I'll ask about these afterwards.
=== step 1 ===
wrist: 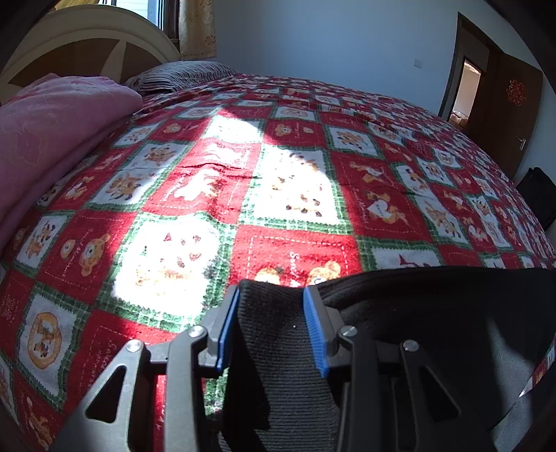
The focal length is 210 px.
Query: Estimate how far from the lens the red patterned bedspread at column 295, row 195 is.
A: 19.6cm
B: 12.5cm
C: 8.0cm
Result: A: 19.6cm
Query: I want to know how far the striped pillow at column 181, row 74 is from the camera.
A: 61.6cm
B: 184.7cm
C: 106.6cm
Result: A: 61.6cm
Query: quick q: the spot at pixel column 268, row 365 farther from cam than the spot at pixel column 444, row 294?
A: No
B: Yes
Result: A: No
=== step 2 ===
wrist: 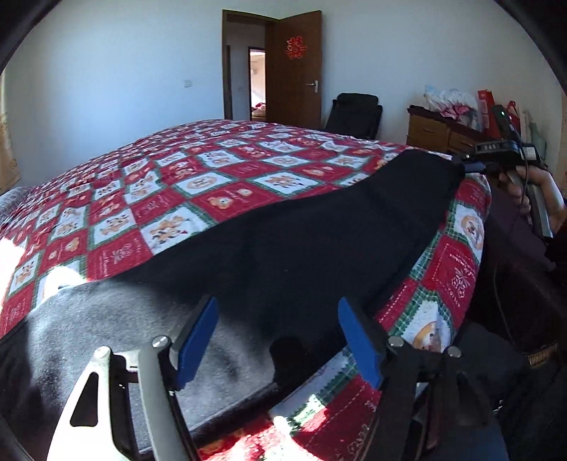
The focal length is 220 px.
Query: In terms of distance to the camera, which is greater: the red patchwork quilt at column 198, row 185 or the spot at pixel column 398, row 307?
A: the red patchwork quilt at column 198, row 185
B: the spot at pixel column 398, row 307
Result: A: the red patchwork quilt at column 198, row 185
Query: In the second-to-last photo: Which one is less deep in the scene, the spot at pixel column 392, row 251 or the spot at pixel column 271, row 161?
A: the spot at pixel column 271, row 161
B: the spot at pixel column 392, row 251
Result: B: the spot at pixel column 392, row 251
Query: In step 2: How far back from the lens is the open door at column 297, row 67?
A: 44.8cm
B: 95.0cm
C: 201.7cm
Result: C: 201.7cm
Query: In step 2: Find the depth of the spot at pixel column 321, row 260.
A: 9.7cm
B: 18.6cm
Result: B: 18.6cm
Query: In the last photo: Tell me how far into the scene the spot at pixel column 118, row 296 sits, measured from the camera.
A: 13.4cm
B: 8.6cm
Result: A: 13.4cm
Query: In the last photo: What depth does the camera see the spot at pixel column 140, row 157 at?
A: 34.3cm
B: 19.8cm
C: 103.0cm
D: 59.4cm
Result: D: 59.4cm
